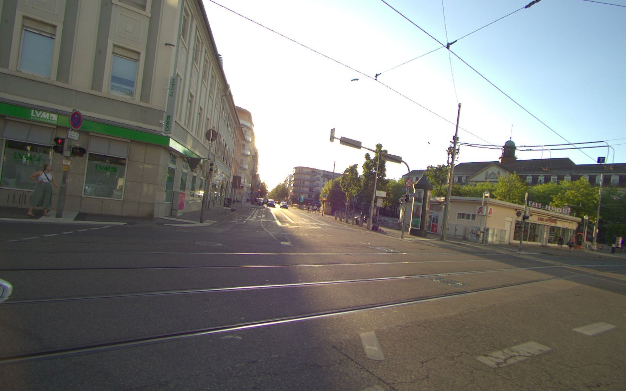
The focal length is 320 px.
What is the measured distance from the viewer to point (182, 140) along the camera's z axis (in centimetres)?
1847

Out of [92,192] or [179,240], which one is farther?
[92,192]

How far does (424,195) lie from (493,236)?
809cm

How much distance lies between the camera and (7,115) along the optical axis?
11.6 m

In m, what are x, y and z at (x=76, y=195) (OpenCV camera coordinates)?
(-9.77, -0.36, 13.22)

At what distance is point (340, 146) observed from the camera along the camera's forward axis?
69.6ft

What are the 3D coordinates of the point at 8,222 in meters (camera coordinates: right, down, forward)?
(-9.36, 0.53, 9.84)

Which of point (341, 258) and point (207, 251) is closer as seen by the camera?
point (207, 251)

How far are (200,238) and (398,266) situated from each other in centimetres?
675

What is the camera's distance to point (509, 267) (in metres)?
13.5

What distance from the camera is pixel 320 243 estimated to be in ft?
44.7

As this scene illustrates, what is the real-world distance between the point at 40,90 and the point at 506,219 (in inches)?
1418

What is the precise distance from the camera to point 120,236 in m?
9.60

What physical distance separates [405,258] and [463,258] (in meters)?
4.16

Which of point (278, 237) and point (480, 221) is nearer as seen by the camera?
point (278, 237)

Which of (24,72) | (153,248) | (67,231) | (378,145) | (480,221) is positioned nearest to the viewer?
(153,248)

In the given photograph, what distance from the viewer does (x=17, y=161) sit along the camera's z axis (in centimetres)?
1219

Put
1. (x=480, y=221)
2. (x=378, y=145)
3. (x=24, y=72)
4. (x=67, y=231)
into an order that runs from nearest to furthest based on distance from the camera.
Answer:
1. (x=67, y=231)
2. (x=24, y=72)
3. (x=480, y=221)
4. (x=378, y=145)

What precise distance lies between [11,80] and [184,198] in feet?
28.8

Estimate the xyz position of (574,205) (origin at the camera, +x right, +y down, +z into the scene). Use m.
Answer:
(36.81, 0.14, 45.56)

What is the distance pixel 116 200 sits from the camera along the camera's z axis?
1402 centimetres

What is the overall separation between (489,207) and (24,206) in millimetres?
32832

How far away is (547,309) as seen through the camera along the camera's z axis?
6690mm
